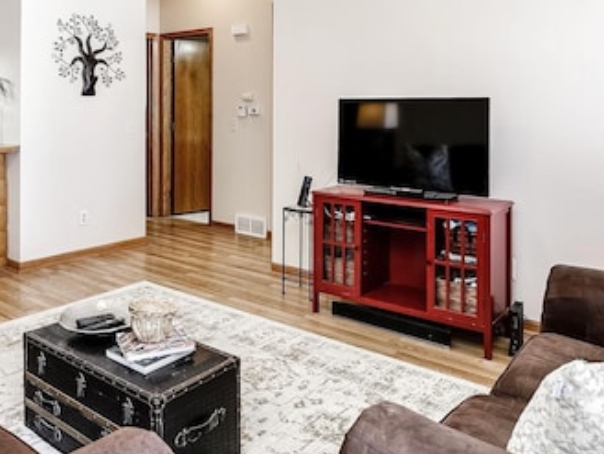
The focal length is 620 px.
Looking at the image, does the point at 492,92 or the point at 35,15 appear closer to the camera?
the point at 492,92

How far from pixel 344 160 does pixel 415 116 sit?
0.54 m

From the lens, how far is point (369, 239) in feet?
12.4

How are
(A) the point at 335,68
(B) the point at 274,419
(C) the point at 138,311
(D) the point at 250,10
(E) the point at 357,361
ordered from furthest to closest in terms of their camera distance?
(D) the point at 250,10 > (A) the point at 335,68 > (E) the point at 357,361 > (B) the point at 274,419 > (C) the point at 138,311

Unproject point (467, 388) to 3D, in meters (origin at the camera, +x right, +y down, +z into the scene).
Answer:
(0.74, 0.73, 2.97)

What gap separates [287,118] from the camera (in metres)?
4.64

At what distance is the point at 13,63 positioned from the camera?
14.7 ft

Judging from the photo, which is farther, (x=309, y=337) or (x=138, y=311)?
(x=309, y=337)

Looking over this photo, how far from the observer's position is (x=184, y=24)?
655 centimetres

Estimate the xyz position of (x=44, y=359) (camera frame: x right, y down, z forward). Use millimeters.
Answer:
(-941, 482, 2199)

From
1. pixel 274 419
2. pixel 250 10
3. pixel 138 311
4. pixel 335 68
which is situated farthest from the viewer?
pixel 250 10

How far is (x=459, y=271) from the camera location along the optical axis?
3390 millimetres

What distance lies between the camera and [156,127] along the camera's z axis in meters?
6.74

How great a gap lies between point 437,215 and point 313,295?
3.32 feet

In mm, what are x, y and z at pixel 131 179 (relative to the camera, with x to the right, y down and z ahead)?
(-1556, -435, 5470)

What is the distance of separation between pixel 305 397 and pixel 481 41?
230 centimetres

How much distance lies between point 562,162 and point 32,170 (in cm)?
370

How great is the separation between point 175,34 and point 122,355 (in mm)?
5310

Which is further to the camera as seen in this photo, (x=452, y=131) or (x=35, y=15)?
(x=35, y=15)

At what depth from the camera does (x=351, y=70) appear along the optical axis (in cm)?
425

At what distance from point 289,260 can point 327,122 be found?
110cm

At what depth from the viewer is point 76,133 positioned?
4.93 meters

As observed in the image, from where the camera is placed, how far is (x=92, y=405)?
80.1 inches
